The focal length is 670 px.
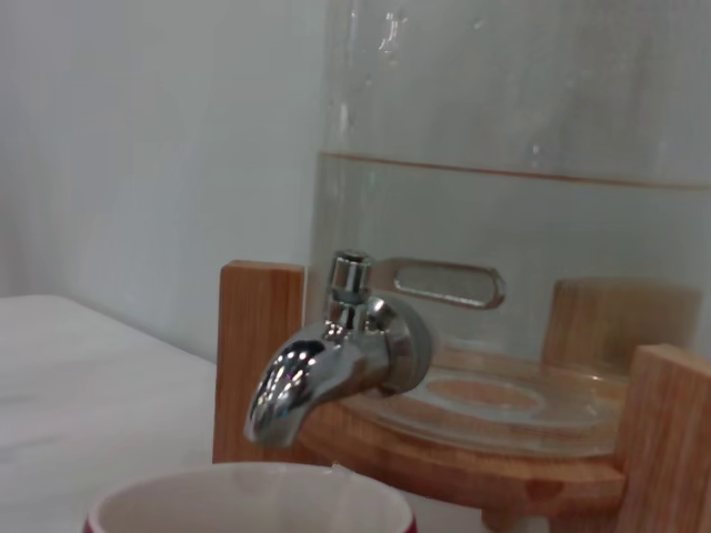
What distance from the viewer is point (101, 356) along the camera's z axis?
1.879 feet

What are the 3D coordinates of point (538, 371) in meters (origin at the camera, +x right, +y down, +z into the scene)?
(0.060, 0.035, 0.233)

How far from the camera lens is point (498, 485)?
205mm

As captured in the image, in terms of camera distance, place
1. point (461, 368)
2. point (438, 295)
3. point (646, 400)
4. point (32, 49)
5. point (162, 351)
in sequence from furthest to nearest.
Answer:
point (32, 49) > point (162, 351) > point (461, 368) > point (646, 400) > point (438, 295)

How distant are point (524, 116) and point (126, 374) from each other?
42.5 centimetres

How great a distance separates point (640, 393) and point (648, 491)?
0.029m

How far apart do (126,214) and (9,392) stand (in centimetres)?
21.3

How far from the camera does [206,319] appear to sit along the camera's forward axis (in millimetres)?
579

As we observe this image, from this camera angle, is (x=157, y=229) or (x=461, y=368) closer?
(x=461, y=368)

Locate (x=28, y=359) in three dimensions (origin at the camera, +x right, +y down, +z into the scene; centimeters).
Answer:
(-27.3, 7.4, 55.3)

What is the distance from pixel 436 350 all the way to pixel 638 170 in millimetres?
88

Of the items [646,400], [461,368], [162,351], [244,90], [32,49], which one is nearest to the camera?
[646,400]

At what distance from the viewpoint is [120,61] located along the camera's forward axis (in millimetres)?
615

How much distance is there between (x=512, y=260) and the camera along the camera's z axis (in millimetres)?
217

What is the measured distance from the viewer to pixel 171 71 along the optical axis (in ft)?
1.860

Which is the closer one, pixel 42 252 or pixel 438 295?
pixel 438 295

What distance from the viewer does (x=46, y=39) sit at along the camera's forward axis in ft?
2.302

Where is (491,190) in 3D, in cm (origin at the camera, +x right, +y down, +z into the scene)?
(4.0, -2.5, 21.2)

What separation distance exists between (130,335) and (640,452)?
1.725 ft

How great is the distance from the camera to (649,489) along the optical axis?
20.4 centimetres

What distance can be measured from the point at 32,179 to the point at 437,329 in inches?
26.54

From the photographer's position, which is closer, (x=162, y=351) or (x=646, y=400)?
(x=646, y=400)

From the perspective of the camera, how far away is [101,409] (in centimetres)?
46.9
